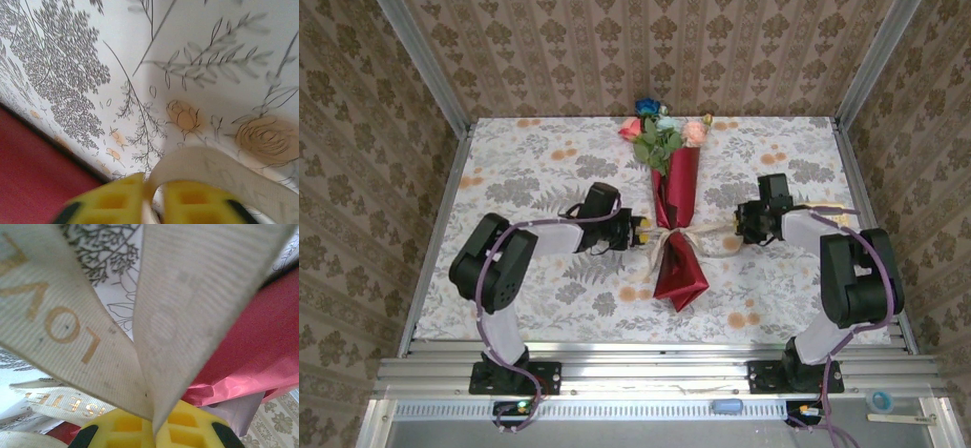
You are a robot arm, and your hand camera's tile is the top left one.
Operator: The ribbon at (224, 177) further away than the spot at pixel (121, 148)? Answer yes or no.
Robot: no
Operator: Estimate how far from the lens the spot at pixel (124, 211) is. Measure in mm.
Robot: 59
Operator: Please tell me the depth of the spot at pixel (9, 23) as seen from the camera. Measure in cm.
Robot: 13
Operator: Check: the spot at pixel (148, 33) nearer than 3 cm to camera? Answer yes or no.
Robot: no
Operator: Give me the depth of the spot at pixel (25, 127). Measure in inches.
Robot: 9
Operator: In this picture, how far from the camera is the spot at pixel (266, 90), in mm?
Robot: 66
